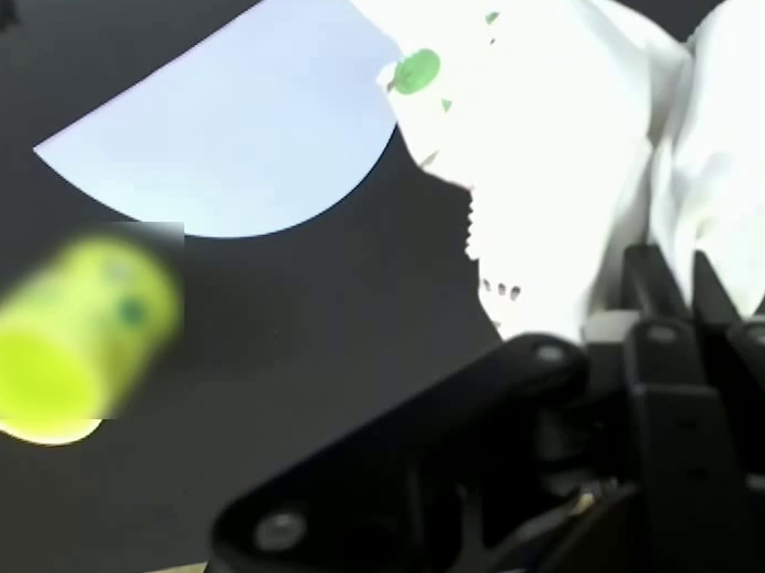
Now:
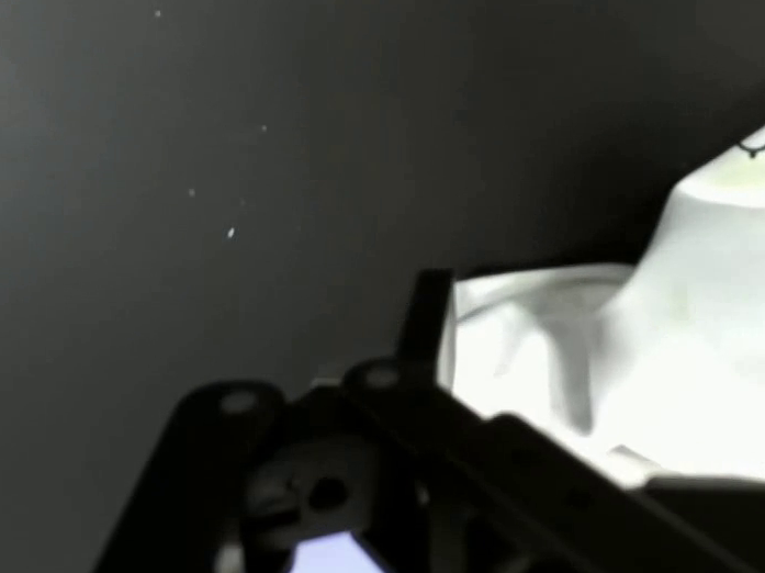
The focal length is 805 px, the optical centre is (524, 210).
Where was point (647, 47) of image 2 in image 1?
out of view
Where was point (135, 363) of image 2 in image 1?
out of view
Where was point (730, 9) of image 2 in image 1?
out of view
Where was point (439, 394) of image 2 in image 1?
on the gripper
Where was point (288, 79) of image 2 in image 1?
out of view
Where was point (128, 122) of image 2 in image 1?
out of view
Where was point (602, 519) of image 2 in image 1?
on the gripper
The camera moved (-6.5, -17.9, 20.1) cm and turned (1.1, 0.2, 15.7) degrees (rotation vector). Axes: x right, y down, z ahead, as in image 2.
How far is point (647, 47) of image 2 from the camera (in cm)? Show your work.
In image 1: out of view, so can't triangulate
Estimated depth ~ 18.1 cm
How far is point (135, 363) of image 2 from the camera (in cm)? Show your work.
In image 1: out of view, so can't triangulate
Estimated depth ~ 20.9 cm
